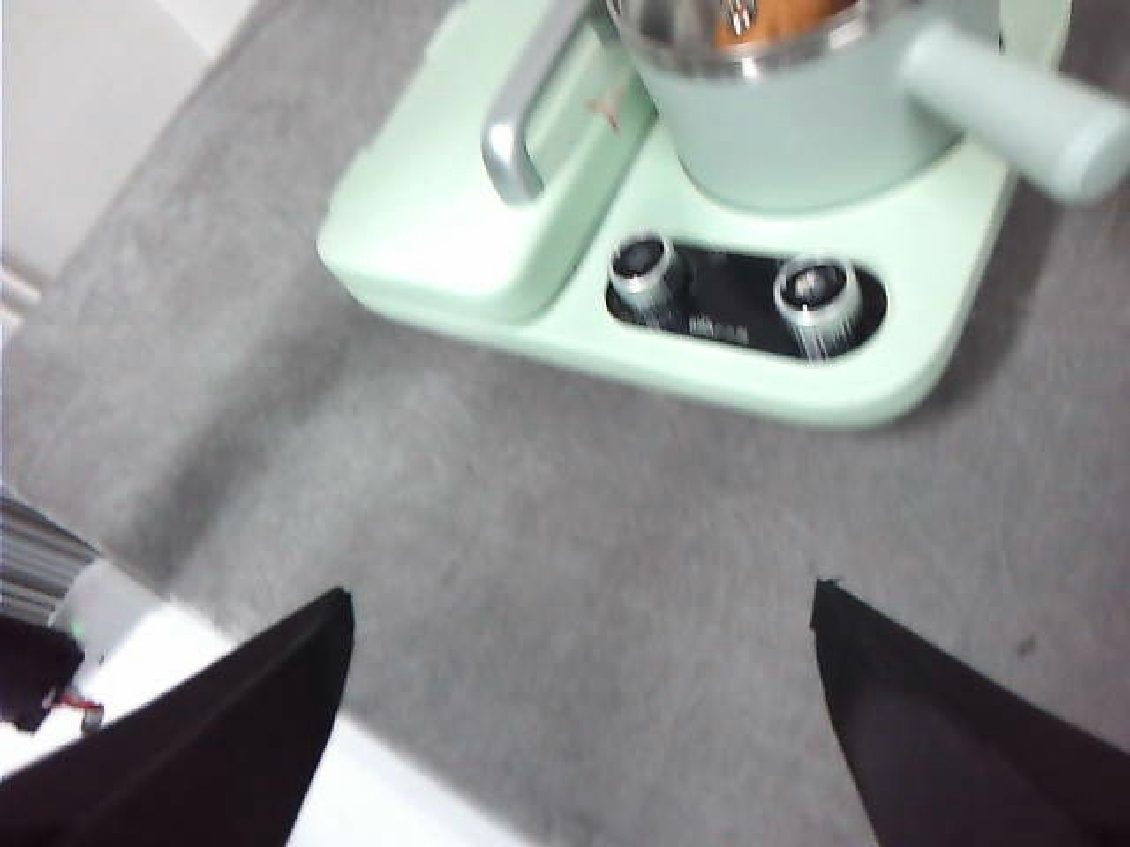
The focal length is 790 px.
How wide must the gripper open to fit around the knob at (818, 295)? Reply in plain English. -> 33mm, roughly.
